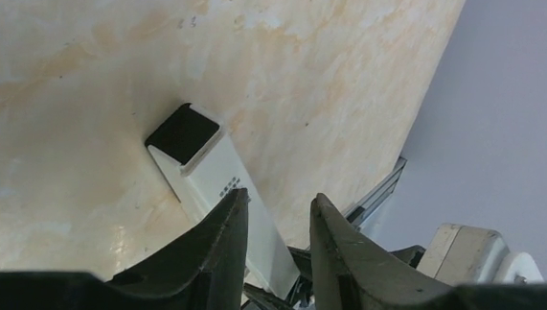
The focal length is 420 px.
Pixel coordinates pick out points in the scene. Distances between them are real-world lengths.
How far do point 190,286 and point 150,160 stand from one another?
0.128m

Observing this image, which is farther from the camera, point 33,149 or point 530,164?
point 530,164

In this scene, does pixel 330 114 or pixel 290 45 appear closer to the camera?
pixel 290 45

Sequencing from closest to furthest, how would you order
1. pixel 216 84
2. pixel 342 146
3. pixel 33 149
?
pixel 33 149
pixel 216 84
pixel 342 146

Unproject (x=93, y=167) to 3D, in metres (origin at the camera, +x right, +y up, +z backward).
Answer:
(-0.071, -0.005, -0.162)

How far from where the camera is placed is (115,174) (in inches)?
6.82

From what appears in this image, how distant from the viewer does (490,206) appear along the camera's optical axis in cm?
72.8

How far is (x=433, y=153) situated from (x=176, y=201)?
643mm

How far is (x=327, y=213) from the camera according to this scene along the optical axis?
0.117 meters

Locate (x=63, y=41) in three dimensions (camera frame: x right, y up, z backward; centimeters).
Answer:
(-6.5, 3.5, -12.8)

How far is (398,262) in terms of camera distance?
86mm

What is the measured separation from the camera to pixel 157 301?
1.70 inches

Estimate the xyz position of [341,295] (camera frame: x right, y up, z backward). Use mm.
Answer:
(12, -24, -70)

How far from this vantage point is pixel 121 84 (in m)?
0.155

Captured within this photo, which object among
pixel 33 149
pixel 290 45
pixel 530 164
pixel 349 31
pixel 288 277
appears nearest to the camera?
pixel 33 149

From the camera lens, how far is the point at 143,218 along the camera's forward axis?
0.666 feet

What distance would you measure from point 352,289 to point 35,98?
4.48 inches

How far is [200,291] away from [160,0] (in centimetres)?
11.9

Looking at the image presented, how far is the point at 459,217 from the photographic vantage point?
766 millimetres

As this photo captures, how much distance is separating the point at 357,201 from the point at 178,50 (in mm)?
474

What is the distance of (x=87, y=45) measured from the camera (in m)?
0.136

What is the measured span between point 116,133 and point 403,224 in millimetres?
760
